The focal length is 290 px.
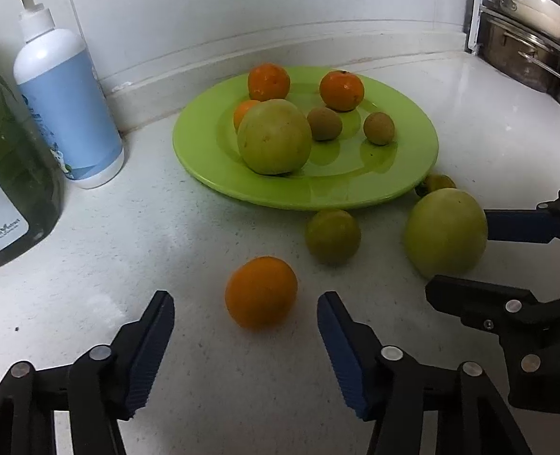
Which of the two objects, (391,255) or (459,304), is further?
(391,255)

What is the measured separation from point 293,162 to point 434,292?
111mm

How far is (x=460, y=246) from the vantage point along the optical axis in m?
0.12

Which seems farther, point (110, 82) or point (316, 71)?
point (316, 71)

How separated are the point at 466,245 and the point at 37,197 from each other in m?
0.28

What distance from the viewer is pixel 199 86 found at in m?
0.28

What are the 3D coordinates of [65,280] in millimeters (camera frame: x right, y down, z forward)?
(-139, 36, 151)

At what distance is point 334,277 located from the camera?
0.504ft

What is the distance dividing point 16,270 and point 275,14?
36.6 centimetres

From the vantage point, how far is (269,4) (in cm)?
26.1

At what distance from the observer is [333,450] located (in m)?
0.10

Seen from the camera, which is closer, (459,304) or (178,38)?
(459,304)

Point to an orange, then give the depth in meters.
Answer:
(261, 300), 0.119 meters

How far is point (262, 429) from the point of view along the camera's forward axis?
0.10 meters

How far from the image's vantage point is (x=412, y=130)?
0.718ft

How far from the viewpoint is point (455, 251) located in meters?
0.12

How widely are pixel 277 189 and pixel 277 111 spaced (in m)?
0.05

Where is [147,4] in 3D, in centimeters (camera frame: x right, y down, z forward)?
(-11.9, -21.3, 19.6)
